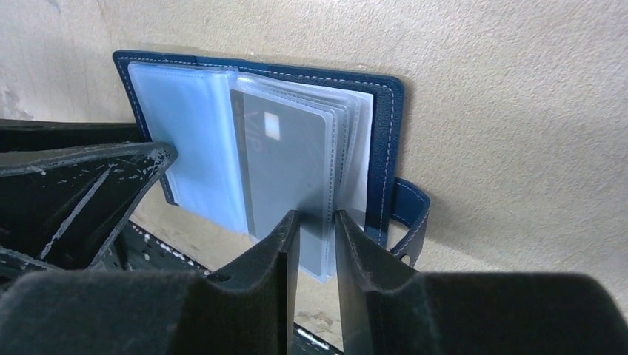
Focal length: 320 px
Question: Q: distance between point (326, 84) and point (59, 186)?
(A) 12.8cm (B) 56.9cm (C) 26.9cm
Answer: (A)

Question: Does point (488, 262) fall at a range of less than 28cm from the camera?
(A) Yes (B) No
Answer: (A)

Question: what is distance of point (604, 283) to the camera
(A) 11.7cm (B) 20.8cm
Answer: (A)

